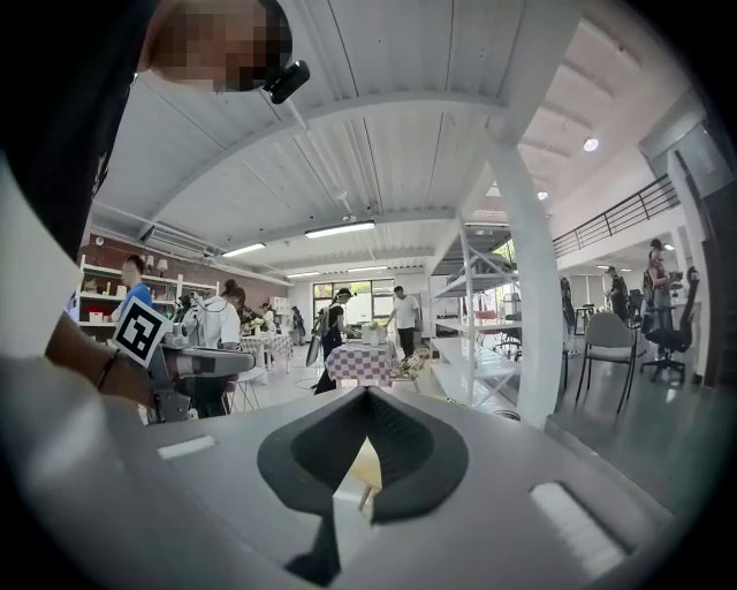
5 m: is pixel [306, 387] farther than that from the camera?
No
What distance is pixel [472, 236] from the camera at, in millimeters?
1452 mm
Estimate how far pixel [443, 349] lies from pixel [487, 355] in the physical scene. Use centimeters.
65.7 cm
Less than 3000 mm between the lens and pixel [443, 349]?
Yes
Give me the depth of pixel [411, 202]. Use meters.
2.523 m
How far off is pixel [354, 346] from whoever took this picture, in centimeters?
210.0 cm
